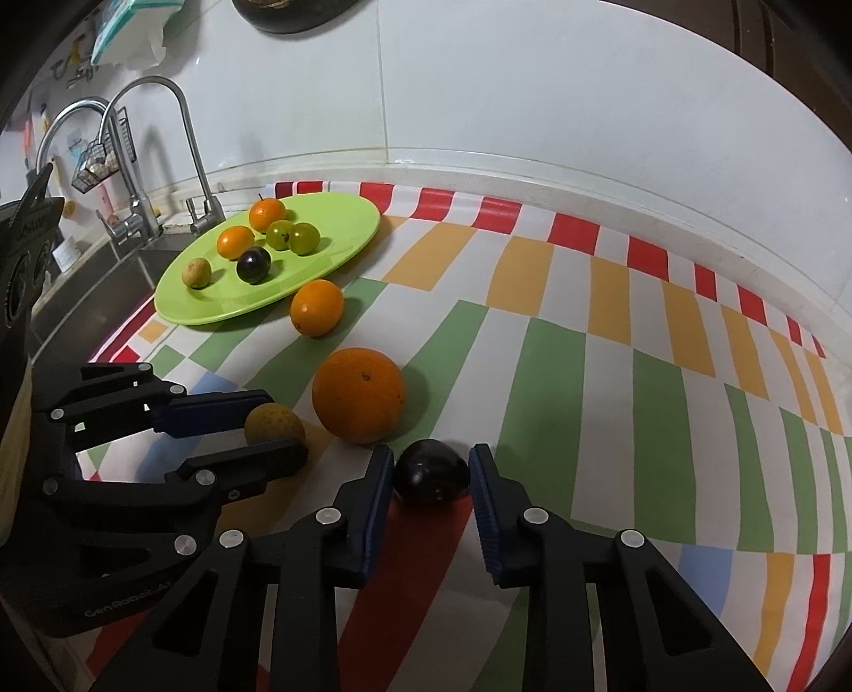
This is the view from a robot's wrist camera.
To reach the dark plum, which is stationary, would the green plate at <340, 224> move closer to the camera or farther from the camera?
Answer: closer
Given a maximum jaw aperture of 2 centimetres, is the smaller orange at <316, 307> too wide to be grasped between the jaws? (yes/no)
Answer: yes
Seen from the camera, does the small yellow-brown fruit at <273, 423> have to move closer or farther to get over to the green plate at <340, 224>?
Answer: farther
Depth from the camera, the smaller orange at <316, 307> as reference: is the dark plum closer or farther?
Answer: closer
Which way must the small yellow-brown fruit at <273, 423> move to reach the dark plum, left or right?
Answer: right
